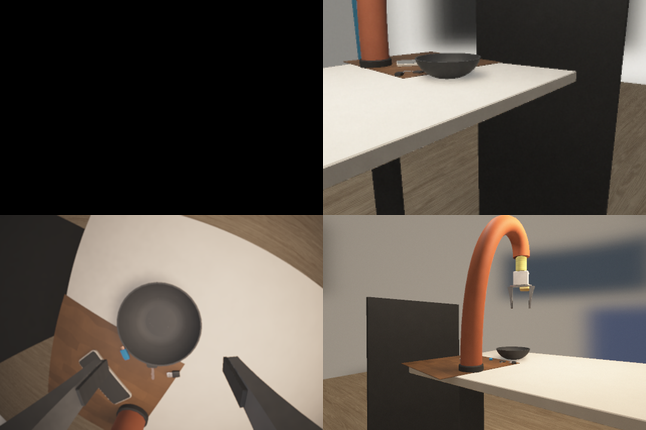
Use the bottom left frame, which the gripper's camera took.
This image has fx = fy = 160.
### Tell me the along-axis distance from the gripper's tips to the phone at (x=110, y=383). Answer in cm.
Around 23 cm to go.

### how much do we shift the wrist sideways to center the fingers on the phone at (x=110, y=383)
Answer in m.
0.16 m to the left or so.

